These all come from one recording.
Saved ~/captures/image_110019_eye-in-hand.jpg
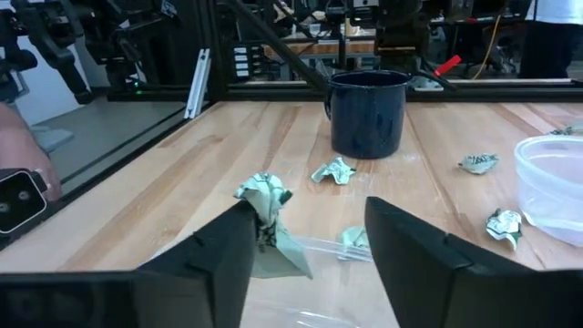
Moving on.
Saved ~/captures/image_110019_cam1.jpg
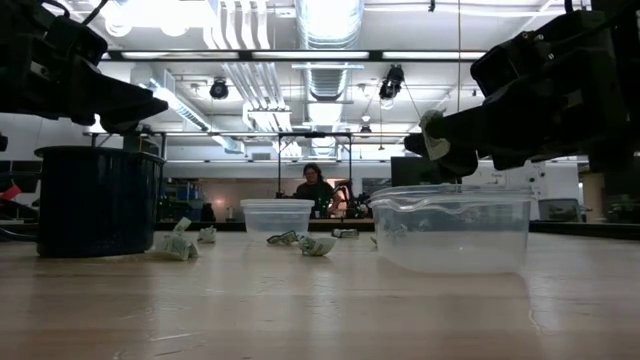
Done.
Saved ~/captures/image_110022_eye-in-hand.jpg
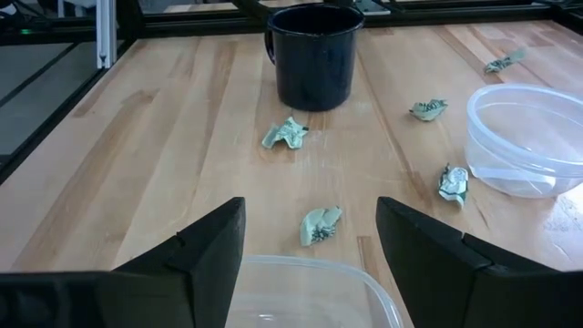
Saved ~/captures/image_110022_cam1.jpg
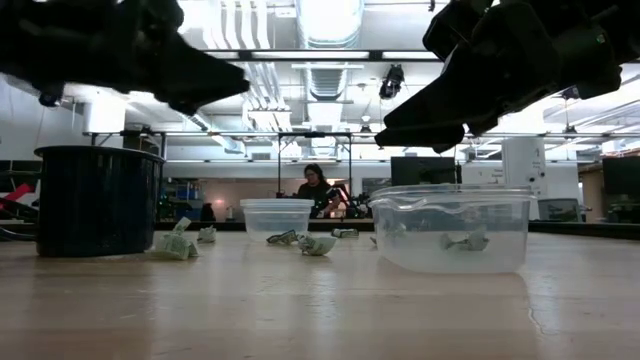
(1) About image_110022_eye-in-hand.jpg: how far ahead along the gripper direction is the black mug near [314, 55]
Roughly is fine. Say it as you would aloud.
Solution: twenty-one centimetres
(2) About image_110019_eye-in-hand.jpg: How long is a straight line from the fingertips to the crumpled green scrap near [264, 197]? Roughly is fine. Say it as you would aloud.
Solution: two centimetres
